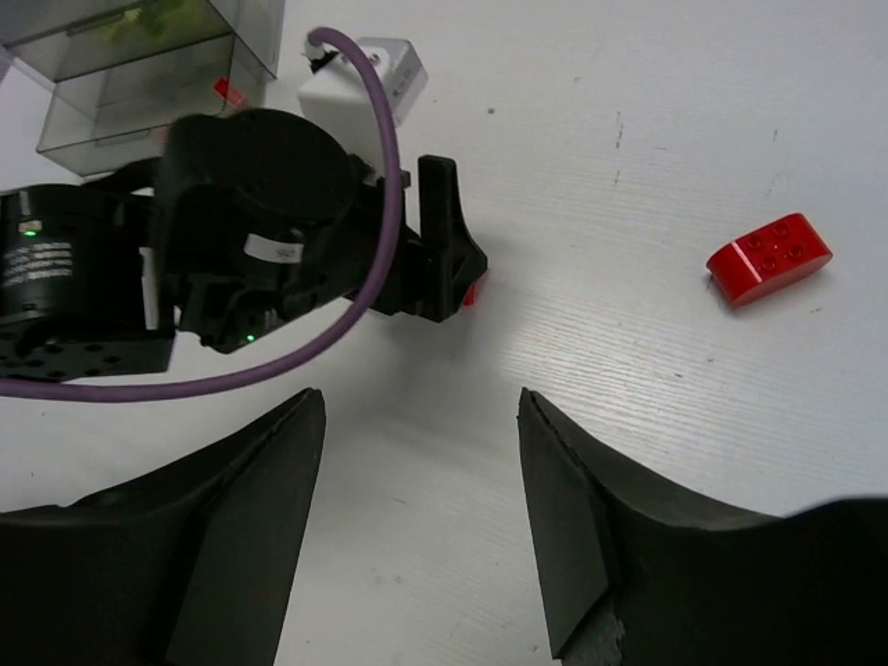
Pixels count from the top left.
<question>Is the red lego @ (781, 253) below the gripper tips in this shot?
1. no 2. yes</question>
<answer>1</answer>
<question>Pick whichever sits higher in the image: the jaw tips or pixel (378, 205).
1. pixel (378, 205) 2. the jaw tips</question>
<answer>1</answer>
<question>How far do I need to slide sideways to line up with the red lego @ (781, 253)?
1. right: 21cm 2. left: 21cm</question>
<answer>1</answer>
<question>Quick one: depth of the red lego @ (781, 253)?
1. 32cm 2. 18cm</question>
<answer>1</answer>
